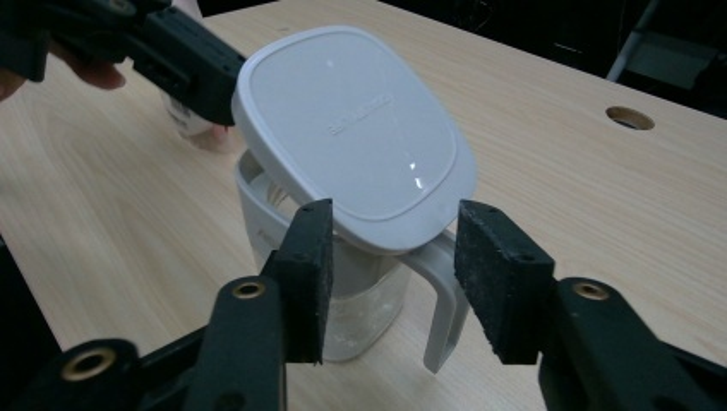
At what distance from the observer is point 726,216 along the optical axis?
30.4 centimetres

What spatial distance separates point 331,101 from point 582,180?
0.276 m

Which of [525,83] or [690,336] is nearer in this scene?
[690,336]

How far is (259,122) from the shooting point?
125 mm

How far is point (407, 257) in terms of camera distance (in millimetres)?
140

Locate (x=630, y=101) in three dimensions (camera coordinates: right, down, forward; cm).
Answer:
(31.8, -12.3, 44.0)

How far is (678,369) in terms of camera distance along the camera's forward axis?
0.050 metres

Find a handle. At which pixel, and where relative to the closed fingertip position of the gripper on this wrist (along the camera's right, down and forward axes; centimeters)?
(441, 300), offset (2.0, 2.9, 2.5)

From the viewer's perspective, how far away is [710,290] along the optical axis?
251 mm

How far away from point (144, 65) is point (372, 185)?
0.089 metres

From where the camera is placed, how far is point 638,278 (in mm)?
254

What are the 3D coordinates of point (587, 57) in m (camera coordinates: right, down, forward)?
(1.079, -0.711, 1.779)

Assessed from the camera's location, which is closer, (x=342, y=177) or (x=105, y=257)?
(x=342, y=177)

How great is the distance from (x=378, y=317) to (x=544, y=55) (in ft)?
6.848

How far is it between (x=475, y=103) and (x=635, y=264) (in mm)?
226

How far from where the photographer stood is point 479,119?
39.1cm

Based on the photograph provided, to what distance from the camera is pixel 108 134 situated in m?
0.334

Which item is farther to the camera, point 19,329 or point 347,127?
point 19,329
